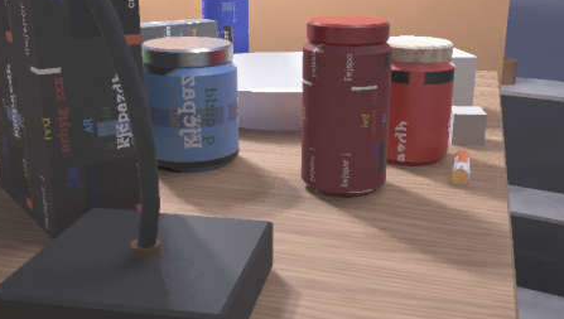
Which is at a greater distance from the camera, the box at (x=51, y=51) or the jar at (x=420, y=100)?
the jar
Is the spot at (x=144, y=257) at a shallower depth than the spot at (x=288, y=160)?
yes
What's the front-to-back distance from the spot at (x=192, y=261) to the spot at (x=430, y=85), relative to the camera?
20.4 cm
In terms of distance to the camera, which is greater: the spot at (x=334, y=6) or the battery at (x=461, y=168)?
the spot at (x=334, y=6)
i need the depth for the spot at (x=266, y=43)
120.4 cm
